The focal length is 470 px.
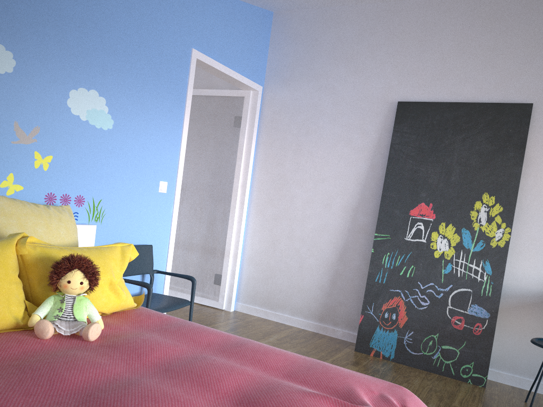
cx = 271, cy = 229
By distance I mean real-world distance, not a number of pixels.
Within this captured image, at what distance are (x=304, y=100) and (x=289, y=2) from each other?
0.81m

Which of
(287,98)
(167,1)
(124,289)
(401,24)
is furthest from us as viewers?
(287,98)

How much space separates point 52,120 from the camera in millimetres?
2568

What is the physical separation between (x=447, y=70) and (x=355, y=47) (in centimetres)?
80

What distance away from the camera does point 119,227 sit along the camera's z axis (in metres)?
3.10

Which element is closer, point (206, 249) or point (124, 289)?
point (124, 289)

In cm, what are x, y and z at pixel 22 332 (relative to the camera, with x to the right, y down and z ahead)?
(-94, 39, 177)

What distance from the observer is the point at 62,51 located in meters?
2.56

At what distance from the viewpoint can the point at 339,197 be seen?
403 cm

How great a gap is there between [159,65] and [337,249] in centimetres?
203

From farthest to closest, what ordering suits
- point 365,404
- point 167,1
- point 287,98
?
point 287,98 > point 167,1 > point 365,404

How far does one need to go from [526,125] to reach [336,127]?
144 centimetres

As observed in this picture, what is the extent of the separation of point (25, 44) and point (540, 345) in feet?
10.9

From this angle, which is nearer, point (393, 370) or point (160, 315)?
point (160, 315)

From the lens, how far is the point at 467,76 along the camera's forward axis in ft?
11.6

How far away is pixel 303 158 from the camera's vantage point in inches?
165

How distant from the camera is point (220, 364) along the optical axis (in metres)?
1.71

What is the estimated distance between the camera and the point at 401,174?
3.68m

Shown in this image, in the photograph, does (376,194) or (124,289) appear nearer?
(124,289)

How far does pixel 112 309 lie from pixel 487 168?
8.96 feet

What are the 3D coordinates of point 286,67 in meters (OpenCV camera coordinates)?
(0.14, -1.48, 4.28)

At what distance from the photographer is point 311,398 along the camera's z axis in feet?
4.99

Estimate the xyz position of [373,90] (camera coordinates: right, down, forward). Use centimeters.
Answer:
(85, -115, 389)
